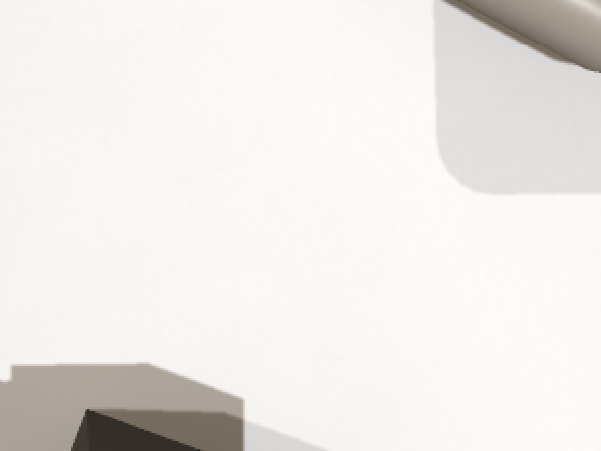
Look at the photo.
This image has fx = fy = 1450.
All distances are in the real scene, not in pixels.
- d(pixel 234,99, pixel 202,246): 1.6cm
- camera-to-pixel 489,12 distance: 15.4cm
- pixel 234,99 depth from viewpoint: 15.8cm
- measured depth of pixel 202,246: 15.9cm
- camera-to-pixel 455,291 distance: 16.4cm
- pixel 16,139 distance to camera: 15.4cm
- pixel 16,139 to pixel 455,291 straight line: 5.1cm
